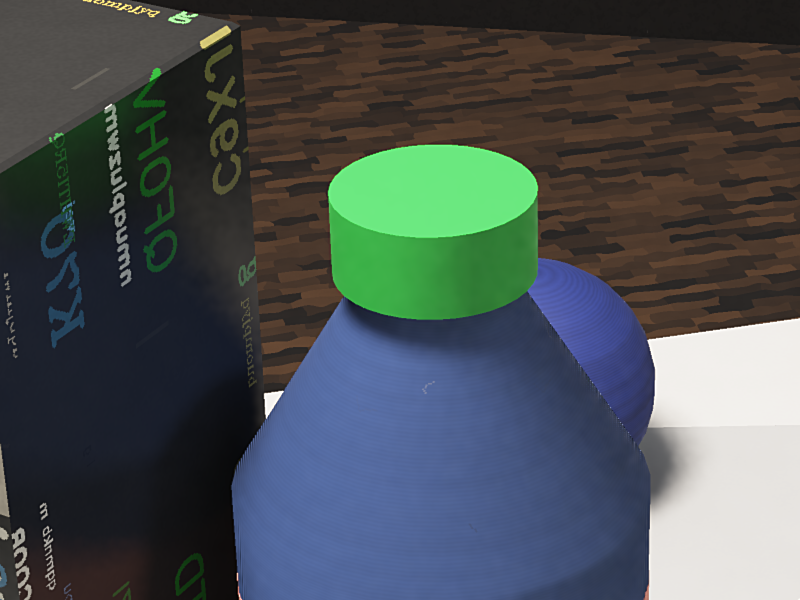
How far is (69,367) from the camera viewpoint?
359 millimetres

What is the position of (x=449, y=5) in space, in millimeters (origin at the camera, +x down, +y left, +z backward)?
(-357, -60, -3092)

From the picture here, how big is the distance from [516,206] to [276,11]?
281.1cm

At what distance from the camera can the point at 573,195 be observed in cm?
269.0

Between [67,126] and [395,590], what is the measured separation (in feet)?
0.263

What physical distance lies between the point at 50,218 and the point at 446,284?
55mm

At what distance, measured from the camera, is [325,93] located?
294.1cm

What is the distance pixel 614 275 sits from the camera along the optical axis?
2531mm

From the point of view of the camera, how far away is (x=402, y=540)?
1.186ft

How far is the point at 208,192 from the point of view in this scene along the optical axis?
0.380 m

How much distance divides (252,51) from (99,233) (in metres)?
2.717

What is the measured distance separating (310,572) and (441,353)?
3.7cm

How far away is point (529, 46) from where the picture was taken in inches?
119.84

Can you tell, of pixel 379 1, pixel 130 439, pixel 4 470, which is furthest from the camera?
pixel 379 1

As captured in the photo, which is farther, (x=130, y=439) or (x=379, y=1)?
(x=379, y=1)

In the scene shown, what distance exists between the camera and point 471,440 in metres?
0.362

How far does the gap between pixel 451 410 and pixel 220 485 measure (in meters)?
0.056

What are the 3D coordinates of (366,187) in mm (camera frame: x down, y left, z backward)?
(-16, 5, -366)

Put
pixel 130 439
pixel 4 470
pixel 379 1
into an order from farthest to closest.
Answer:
1. pixel 379 1
2. pixel 130 439
3. pixel 4 470

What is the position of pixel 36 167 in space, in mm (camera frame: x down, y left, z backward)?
(-18, 49, -342)

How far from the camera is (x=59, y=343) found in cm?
35.6
